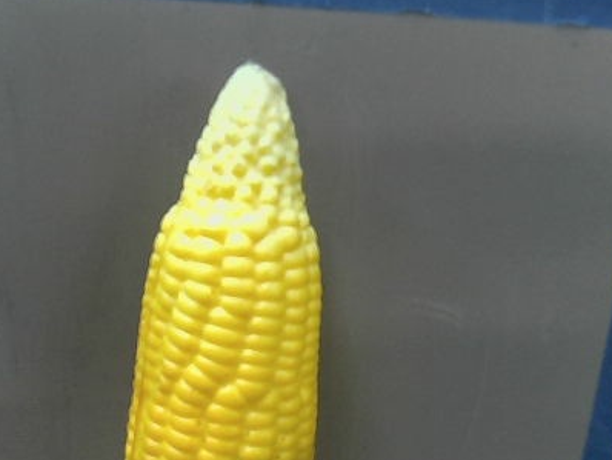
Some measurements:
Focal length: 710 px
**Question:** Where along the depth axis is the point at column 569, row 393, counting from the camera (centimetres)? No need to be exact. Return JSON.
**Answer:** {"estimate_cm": 21}

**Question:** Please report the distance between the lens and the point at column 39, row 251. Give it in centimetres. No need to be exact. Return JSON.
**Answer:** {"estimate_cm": 19}

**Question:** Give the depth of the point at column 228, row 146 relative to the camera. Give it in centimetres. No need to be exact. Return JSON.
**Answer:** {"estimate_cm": 15}

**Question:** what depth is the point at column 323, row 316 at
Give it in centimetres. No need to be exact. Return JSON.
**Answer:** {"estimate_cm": 20}

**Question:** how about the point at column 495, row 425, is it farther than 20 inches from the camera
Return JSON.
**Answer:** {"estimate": false}

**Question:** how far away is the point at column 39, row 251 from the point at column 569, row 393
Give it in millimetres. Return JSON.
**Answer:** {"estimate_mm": 155}

